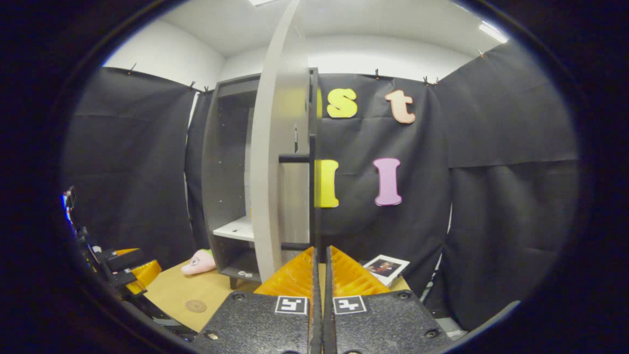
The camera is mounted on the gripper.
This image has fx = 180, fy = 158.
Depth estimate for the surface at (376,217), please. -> 74.0 cm.
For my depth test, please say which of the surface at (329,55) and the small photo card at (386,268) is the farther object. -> The surface at (329,55).
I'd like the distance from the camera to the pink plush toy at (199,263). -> 52.3 cm.
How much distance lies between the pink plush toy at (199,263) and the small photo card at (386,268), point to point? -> 74.7 cm.
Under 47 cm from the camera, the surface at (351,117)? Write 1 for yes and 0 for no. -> 0
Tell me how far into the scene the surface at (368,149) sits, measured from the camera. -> 77.3 cm.
